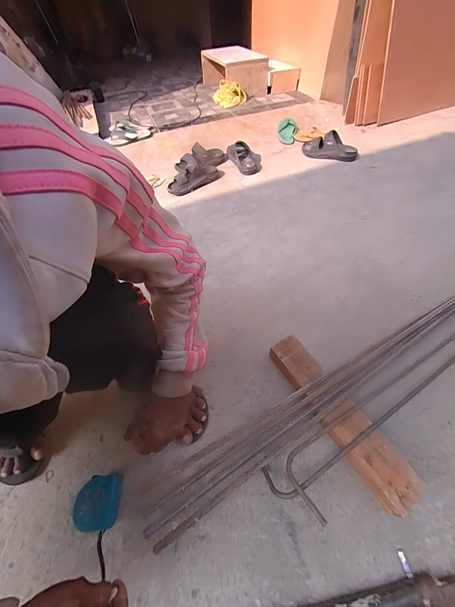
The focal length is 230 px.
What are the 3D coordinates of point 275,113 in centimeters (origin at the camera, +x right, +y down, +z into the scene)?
(29.2, -114.8, 137.9)

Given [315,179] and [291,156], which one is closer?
[315,179]

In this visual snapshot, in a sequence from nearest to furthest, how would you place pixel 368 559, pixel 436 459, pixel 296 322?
pixel 368 559 < pixel 436 459 < pixel 296 322

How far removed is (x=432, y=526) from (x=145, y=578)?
1.641ft

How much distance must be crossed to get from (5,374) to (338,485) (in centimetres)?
55.7

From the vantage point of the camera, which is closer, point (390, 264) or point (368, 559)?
point (368, 559)

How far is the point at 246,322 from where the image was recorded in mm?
673

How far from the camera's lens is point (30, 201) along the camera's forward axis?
11.1cm

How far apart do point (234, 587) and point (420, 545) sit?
0.319 metres

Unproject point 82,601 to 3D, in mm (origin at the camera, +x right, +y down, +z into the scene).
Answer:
(-161, 332, 251)

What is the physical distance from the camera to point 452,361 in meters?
0.540

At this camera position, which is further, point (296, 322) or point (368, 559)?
point (296, 322)

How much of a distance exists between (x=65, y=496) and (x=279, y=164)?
1.486m

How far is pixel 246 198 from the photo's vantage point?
103.0 centimetres

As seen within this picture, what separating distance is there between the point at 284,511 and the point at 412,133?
1.825 meters

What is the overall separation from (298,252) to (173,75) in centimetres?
227.8

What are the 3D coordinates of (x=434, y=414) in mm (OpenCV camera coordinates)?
(454, 243, 495)

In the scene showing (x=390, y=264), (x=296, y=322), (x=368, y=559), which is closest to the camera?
(x=368, y=559)

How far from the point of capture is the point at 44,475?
475mm

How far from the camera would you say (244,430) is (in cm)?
45.3

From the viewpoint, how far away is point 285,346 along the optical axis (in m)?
0.554

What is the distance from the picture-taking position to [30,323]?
95 mm

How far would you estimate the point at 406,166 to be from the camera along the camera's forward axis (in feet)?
3.528
